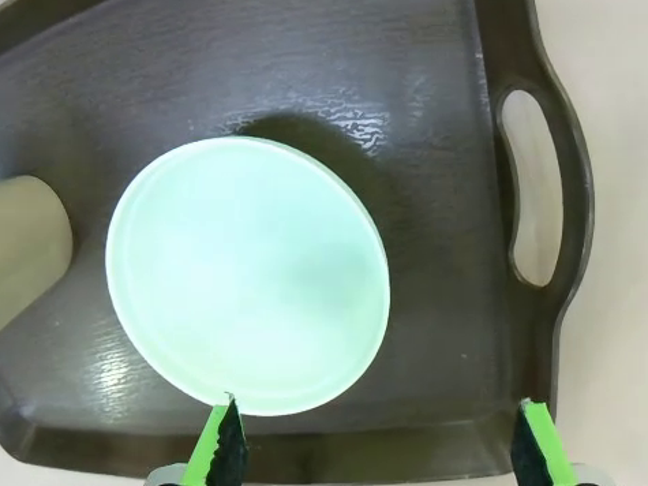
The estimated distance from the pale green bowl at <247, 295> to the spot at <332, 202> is 8 cm.
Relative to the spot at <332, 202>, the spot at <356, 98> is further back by 4 cm.
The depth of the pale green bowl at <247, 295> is 22 cm.
